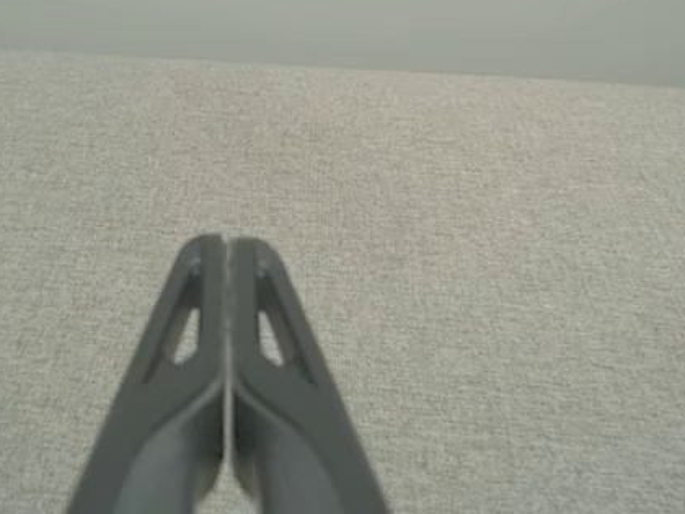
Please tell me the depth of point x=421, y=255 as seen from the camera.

34.4 centimeters

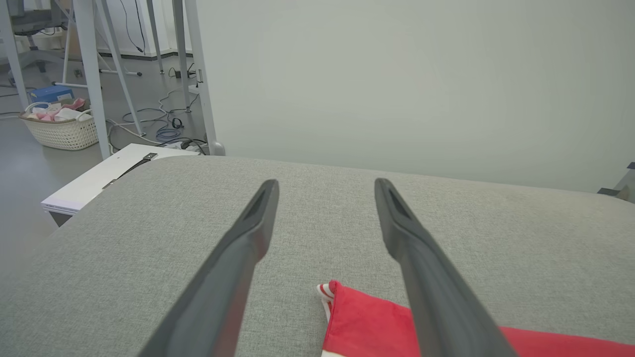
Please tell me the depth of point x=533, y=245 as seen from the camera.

33.2 centimeters

